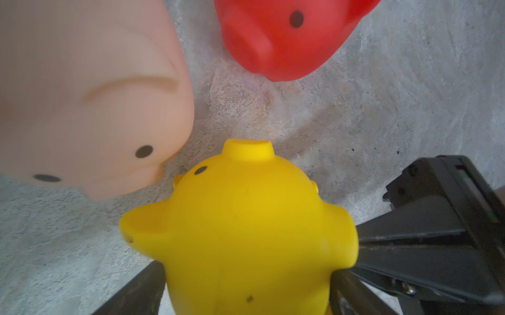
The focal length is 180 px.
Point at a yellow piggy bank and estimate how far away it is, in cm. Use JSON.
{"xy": [246, 237], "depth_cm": 7.3}
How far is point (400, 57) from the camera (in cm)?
21.9
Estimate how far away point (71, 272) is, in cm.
13.2
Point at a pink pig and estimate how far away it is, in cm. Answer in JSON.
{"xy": [97, 107], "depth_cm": 6.4}
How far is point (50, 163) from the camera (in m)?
0.066
